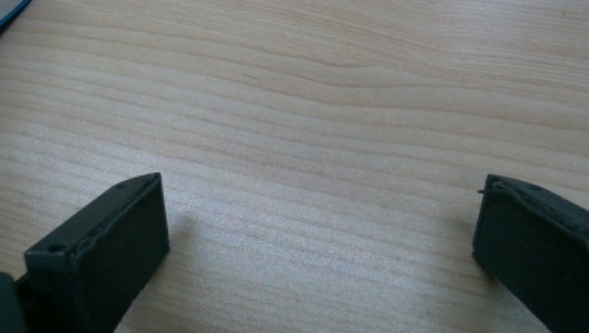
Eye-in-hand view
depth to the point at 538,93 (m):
0.123
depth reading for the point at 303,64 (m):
0.129
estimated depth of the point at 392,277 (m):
0.094
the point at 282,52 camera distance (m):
0.132
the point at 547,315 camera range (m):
0.066
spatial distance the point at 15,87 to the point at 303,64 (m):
0.111
